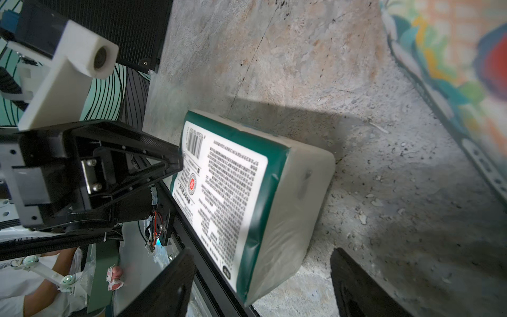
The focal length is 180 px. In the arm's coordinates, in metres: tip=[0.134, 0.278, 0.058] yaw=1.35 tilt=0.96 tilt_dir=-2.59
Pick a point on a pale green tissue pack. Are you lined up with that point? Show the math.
Pale green tissue pack: pixel (249, 187)
Spot straight below the gripper: (268, 254)
Error right in the picture ≈ -0.007 m
Error up in the picture ≈ 0.035 m
Picture right, in the arm's axes = (cos(yaw), sin(yaw)) = (cos(1.35), sin(1.35)) = (0.219, 0.976)
Picture up, in the arm's axes = (-sin(yaw), cos(yaw)) = (-0.976, 0.219)
Move = error right × picture right + error up × picture up = -0.007 × (0.219, 0.976) + 0.035 × (-0.976, 0.219) = (-0.036, 0.001) m
Goal = tip + move = (0.134, 0.278) + (-0.036, 0.001) = (0.098, 0.279) m
Distance to move = √((-0.036)² + 0.001²) = 0.036 m
Lined up (within 0.02 m)? 0.036 ≥ 0.02, so no
